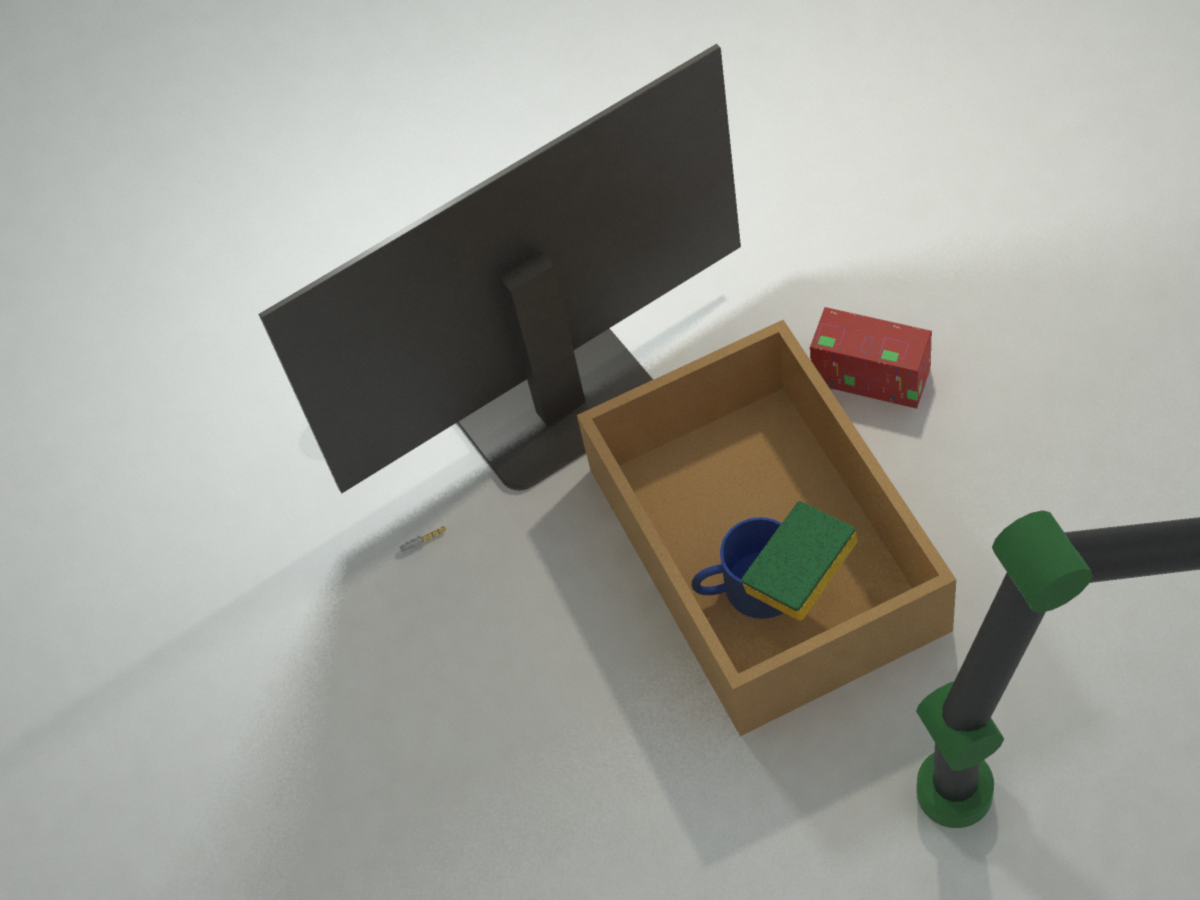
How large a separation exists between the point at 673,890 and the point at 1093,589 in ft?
1.85

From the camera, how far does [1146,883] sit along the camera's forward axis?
6.556 feet

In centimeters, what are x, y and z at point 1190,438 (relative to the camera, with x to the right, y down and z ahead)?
(66.7, -1.3, 225.7)

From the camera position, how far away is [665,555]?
2123mm

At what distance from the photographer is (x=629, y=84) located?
2.64 m

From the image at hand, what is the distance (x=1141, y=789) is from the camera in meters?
2.05

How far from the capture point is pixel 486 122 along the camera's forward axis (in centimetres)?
263.2

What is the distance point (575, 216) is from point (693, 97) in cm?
17.8

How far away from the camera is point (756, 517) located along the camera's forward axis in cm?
217.9

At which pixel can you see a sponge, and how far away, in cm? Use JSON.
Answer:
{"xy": [799, 560], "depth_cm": 210.6}

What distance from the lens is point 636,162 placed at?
2.14 meters

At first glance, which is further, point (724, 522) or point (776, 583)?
point (724, 522)

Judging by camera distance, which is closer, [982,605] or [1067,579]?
[1067,579]

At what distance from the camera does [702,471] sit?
230.9cm

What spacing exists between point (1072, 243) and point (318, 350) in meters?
0.94

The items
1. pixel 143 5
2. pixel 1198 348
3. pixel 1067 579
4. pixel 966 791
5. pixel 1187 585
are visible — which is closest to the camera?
pixel 1067 579

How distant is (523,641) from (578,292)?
0.40m

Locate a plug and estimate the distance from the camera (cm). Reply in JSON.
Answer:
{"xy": [420, 540], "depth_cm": 229.6}

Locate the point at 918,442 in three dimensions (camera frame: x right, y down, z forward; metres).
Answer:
(0.366, -0.009, 2.297)
